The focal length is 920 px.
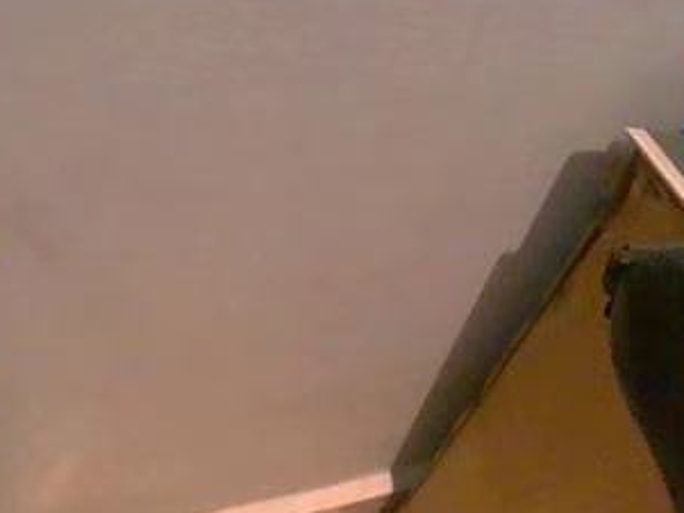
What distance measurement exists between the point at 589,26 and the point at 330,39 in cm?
13.4

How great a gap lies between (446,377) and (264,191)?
329mm

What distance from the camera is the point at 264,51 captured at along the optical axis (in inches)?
14.49

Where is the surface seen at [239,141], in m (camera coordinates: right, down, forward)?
(-0.046, -0.052, 0.406)

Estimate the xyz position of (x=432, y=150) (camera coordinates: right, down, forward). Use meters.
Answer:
(0.046, -0.055, 0.468)

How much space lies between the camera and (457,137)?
0.47m

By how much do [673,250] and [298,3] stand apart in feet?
0.92

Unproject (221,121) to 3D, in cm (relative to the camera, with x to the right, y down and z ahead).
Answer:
(-5.2, -5.9, 39.2)

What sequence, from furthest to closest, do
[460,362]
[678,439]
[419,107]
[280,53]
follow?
[460,362] > [419,107] > [280,53] > [678,439]

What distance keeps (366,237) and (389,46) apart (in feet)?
0.45

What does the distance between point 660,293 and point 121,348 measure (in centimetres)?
43.8

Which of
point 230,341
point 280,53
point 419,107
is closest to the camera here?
point 280,53

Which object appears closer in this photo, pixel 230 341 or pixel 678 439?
pixel 678 439

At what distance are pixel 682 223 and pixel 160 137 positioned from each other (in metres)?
0.24

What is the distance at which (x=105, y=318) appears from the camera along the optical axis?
476mm

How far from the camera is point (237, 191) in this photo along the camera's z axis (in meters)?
0.43

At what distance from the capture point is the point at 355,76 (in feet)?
1.32

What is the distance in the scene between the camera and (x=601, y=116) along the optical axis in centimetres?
49.8

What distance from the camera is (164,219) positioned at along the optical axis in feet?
1.41

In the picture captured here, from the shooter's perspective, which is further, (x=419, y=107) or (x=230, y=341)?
(x=230, y=341)

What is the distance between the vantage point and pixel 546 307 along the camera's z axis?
1.841ft

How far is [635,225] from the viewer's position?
475 mm
